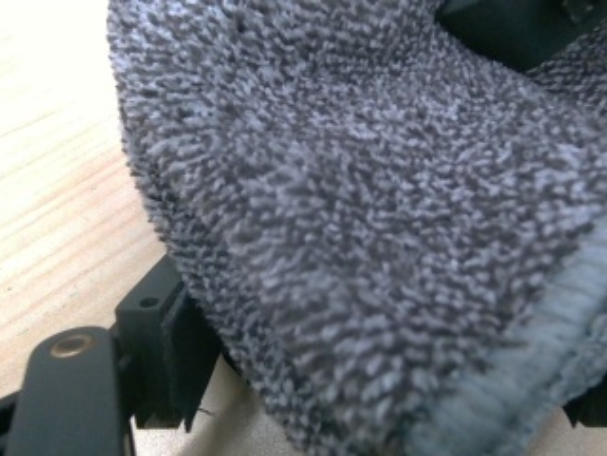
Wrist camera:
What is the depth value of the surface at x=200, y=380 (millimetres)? 78mm
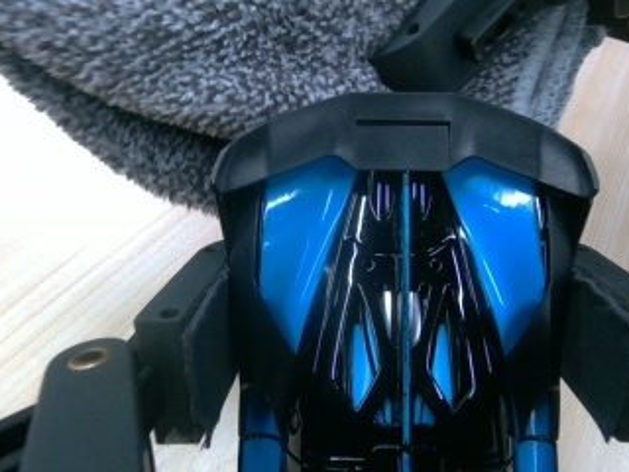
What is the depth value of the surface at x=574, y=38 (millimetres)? 101mm
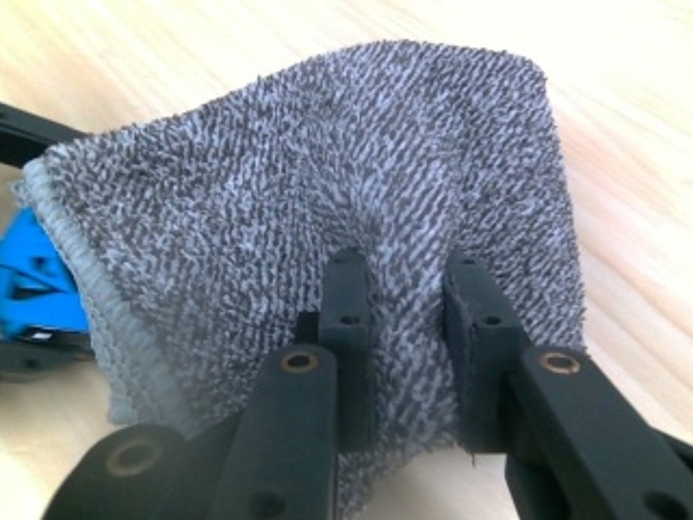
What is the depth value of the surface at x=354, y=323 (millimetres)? 68mm
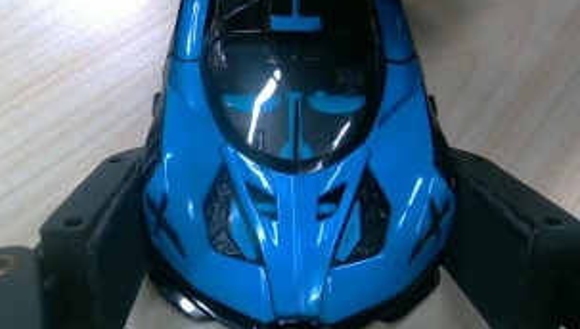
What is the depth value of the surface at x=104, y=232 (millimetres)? 63mm
